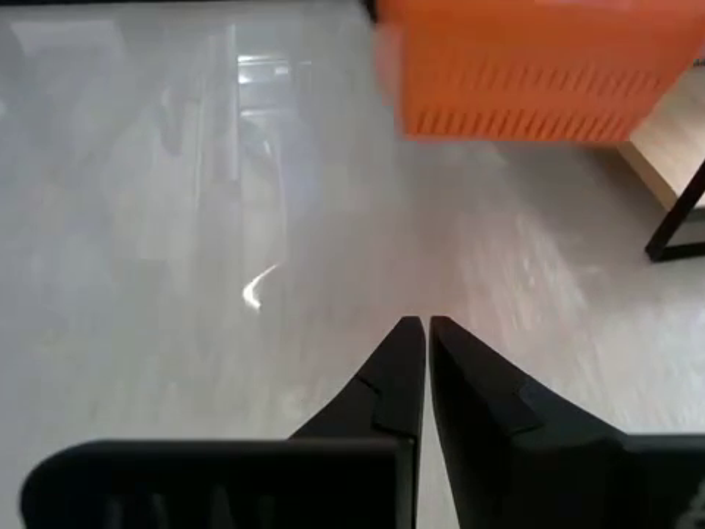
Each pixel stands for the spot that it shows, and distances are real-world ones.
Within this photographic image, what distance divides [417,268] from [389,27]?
0.134 metres

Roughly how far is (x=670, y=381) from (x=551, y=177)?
0.164m

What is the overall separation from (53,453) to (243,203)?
172mm

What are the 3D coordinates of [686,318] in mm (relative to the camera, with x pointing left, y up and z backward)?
(-191, -31, -256)

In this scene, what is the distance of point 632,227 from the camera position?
0.303 meters

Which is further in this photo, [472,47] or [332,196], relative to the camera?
[332,196]

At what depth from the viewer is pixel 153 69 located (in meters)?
0.438

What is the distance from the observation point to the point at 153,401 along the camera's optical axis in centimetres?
23.3

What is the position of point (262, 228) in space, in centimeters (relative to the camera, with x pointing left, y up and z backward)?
(5.6, 2.3, -30.7)

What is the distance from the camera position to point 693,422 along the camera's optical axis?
21.7 cm

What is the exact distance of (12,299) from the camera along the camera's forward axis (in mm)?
274

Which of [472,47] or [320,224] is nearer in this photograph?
[472,47]

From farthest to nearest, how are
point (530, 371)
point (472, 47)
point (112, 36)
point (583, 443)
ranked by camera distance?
point (112, 36)
point (530, 371)
point (472, 47)
point (583, 443)

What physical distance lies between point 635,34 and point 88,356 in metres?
0.287

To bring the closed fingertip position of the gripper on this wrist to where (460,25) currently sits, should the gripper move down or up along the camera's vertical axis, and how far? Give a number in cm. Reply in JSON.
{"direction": "up", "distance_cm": 10.8}

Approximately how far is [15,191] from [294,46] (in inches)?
10.65

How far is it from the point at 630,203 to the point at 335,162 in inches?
8.30

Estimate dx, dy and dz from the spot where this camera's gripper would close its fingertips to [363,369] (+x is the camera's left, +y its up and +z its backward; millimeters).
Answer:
(17, 2, 30)

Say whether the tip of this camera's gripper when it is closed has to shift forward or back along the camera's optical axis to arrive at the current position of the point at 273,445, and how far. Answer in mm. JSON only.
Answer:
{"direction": "back", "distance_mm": 73}

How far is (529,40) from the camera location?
0.178 metres

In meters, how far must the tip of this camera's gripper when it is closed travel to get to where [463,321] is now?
0.156

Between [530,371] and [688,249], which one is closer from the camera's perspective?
[530,371]

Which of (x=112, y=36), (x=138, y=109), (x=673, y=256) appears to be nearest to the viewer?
(x=673, y=256)

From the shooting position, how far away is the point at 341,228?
1.004 feet

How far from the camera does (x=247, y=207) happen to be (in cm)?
32.0

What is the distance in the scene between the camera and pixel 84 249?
0.298 meters

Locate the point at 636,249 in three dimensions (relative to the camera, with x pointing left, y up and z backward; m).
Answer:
(-0.182, 0.010, -0.290)
